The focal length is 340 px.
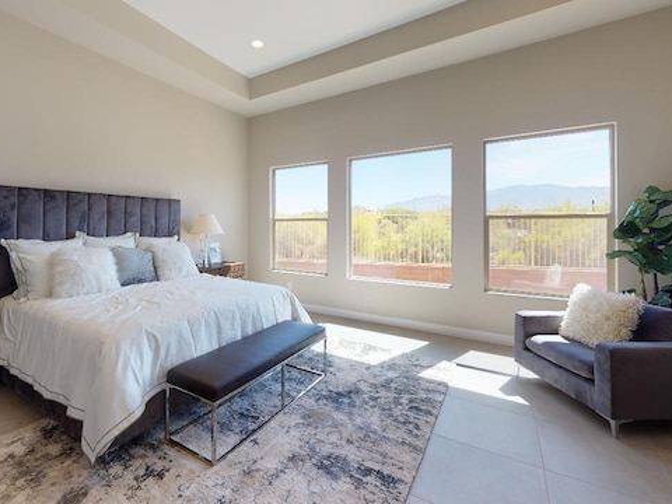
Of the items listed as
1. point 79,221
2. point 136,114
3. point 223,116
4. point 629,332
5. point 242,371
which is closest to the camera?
point 242,371

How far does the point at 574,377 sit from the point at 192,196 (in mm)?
4497

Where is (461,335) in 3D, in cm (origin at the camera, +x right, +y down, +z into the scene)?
(141, 96, 411)

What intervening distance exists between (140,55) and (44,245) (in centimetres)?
221

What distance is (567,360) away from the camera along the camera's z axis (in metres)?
2.55

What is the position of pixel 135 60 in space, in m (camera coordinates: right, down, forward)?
(-2.24, -2.11, 3.53)

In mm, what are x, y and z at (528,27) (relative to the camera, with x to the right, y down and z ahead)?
(1745, -2077, 3367)

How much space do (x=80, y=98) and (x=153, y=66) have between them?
0.87 m

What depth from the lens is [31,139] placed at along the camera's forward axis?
2887 millimetres

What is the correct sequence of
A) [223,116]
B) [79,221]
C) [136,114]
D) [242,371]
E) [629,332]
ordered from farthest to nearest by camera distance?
[223,116]
[136,114]
[79,221]
[629,332]
[242,371]

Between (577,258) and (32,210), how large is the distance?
5268mm

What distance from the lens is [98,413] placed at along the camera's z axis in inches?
64.5

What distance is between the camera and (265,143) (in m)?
5.36

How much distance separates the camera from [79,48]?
319 centimetres

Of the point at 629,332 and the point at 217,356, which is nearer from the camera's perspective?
the point at 217,356

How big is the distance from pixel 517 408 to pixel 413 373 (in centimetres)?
80

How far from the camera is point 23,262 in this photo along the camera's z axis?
8.18 ft

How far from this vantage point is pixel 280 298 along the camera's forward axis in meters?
3.07

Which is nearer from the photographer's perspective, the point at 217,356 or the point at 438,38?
the point at 217,356

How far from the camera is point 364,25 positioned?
12.0 feet

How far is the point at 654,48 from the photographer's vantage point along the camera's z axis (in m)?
3.29

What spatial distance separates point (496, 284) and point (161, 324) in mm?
3491

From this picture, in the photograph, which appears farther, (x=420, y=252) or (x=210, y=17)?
(x=420, y=252)
